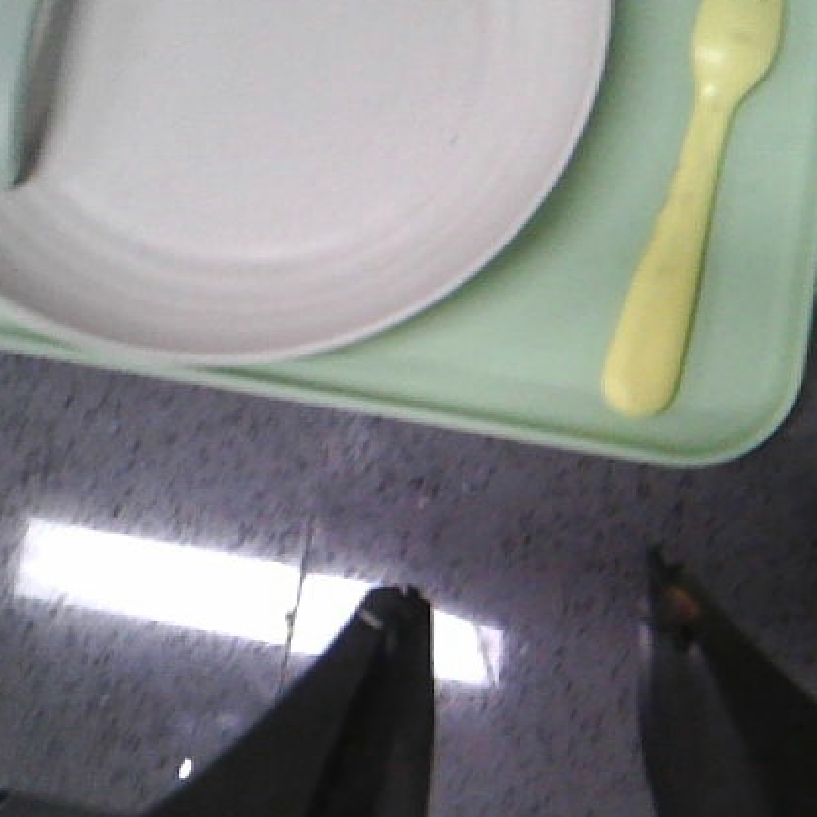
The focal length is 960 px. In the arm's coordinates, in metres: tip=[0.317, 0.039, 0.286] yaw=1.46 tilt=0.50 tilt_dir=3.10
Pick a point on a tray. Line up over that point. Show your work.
Tray: pixel (501, 362)
Spot straight below the gripper: (559, 572)
Gap right in the image ≈ -0.015 m
Gap up in the image ≈ 0.064 m
Image right, in the arm's axes = (cos(yaw), sin(yaw)) = (cos(1.46), sin(1.46)) = (0.111, 0.994)
Image up, in the arm's axes = (-sin(yaw), cos(yaw)) = (-0.994, 0.111)
Move = gap right × image right + gap up × image up = -0.015 × (0.111, 0.994) + 0.064 × (-0.994, 0.111) = (-0.065, -0.008) m
New position = tip + move = (0.317, 0.039) + (-0.065, -0.008) = (0.252, 0.031) m
Distance to move = √((-0.065)² + (-0.008)²) = 0.065 m
Lined up before moving (within 0.02 m)? 0.065 ≥ 0.02, so no
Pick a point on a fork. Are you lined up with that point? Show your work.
Fork: pixel (737, 38)
Spot straight below the gripper: (559, 572)
Gap right in the image ≈ 0.060 m
Gap up in the image ≈ 0.160 m
Image right, in the arm's axes = (cos(yaw), sin(yaw)) = (cos(1.46), sin(1.46)) = (0.111, 0.994)
Image up, in the arm's axes = (-sin(yaw), cos(yaw)) = (-0.994, 0.111)
Move = gap right × image right + gap up × image up = 0.060 × (0.111, 0.994) + 0.160 × (-0.994, 0.111) = (-0.152, 0.077) m
New position = tip + move = (0.317, 0.039) + (-0.152, 0.077) = (0.165, 0.116) m
Distance to move = √((-0.152)² + 0.077²) = 0.170 m
Lined up (within 0.02 m)? 0.170 ≥ 0.02, so no
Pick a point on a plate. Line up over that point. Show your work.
Plate: pixel (305, 130)
Spot straight below the gripper: (559, 572)
Gap right in the image ≈ -0.074 m
Gap up in the image ≈ 0.138 m
Image right, in the arm's axes = (cos(yaw), sin(yaw)) = (cos(1.46), sin(1.46)) = (0.111, 0.994)
Image up, in the arm's axes = (-sin(yaw), cos(yaw)) = (-0.994, 0.111)
Move = gap right × image right + gap up × image up = -0.074 × (0.111, 0.994) + 0.138 × (-0.994, 0.111) = (-0.145, -0.058) m
New position = tip + move = (0.317, 0.039) + (-0.145, -0.058) = (0.172, -0.019) m
Distance to move = √((-0.145)² + (-0.058)²) = 0.156 m
Lined up before moving (within 0.02 m)? 0.156 ≥ 0.02, so no
